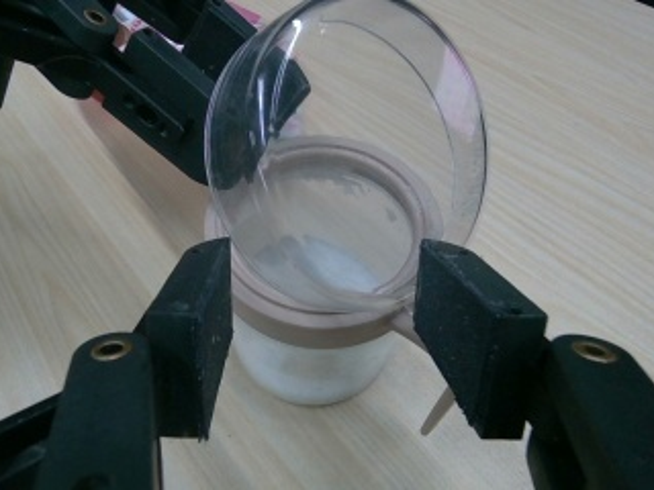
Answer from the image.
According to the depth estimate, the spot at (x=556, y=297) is 0.246 m from the camera.
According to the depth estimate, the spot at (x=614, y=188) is 0.294 m from the camera.
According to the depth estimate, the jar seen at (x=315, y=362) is 0.162 m from the camera.
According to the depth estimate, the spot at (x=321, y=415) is 0.202 m from the camera.
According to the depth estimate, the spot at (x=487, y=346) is 0.074 m from the camera.
